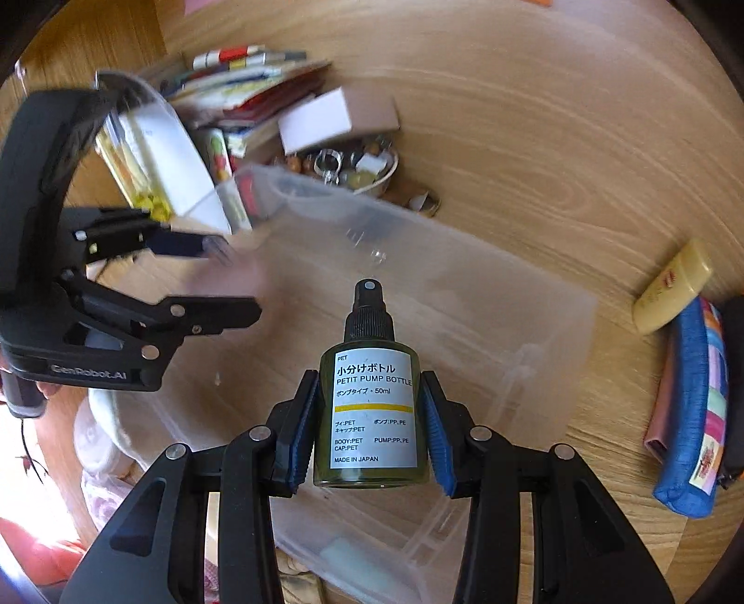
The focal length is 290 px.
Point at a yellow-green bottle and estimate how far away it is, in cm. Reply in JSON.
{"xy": [370, 443], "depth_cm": 8.3}
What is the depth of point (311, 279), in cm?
22.2
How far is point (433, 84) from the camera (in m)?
0.168
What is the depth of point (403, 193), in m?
0.257
